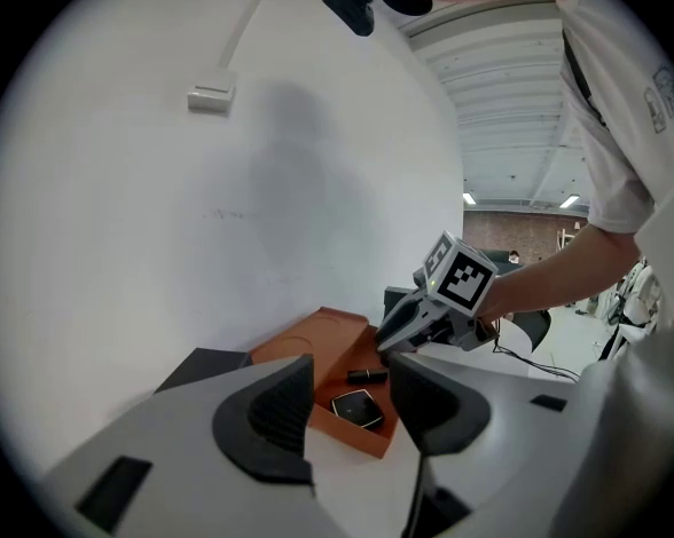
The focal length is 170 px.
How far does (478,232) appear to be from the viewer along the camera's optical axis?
361.8cm

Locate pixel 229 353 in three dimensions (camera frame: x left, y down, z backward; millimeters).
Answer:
(114, 88, -157)

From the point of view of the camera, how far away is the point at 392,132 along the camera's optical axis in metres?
0.585

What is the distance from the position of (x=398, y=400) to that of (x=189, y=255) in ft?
1.242

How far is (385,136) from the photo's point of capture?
56.3cm

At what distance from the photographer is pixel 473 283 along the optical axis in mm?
157

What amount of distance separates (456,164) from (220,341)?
1899 mm

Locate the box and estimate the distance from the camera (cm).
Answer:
(326, 357), 27.4 cm

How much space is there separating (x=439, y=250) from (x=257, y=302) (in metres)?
0.366

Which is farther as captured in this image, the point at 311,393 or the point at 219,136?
the point at 219,136

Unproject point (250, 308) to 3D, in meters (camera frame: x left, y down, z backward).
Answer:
(0.192, 0.087, -0.360)

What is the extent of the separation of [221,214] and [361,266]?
0.420 m

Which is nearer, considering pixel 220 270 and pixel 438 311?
pixel 438 311

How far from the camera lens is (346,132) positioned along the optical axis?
1.476 feet

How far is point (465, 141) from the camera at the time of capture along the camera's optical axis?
164.9cm

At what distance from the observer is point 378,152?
0.549 m

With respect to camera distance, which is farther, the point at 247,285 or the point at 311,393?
the point at 247,285

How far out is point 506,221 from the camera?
124.28 inches
